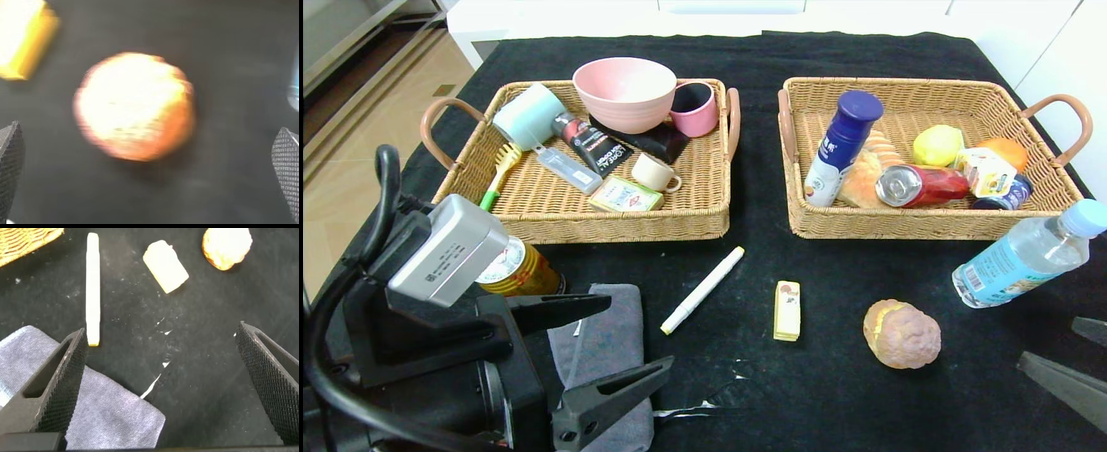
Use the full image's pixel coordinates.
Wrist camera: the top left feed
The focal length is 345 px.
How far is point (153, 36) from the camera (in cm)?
28.5
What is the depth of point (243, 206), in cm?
23.9
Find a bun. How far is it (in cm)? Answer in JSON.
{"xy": [135, 106], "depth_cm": 22.2}
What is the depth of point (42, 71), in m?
0.31
